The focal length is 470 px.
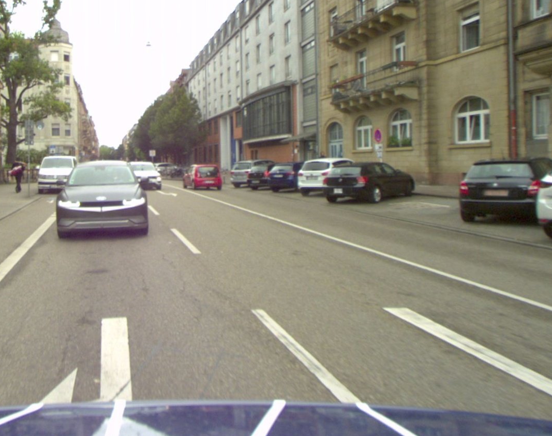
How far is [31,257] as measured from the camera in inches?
301

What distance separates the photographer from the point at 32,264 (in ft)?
23.7

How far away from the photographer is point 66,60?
203 feet

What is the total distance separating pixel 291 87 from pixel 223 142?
79.4ft

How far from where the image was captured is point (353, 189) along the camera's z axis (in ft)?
57.9

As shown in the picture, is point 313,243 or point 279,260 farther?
point 313,243

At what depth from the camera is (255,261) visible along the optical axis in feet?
27.0

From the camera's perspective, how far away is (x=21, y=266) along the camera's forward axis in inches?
273

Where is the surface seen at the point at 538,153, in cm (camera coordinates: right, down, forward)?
(818, -230, 1936)

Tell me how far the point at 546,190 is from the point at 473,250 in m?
1.57

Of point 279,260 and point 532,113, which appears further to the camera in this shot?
point 532,113

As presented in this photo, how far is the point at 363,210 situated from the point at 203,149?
186ft

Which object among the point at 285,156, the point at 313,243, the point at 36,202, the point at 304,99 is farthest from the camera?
the point at 285,156

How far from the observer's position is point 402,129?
27335mm

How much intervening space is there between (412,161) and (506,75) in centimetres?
564

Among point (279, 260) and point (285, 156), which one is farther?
point (285, 156)

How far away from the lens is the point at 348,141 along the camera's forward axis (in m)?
30.0

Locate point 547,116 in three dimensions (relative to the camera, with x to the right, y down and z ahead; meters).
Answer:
(8.53, -3.57, 19.41)

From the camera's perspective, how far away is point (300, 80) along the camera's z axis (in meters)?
37.1

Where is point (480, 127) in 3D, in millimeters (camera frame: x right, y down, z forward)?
(8000, -3973, 23478)

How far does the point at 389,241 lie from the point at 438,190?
1246 centimetres

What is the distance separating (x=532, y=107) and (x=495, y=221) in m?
8.67

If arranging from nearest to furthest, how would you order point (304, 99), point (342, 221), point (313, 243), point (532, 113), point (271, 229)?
point (313, 243), point (271, 229), point (342, 221), point (532, 113), point (304, 99)
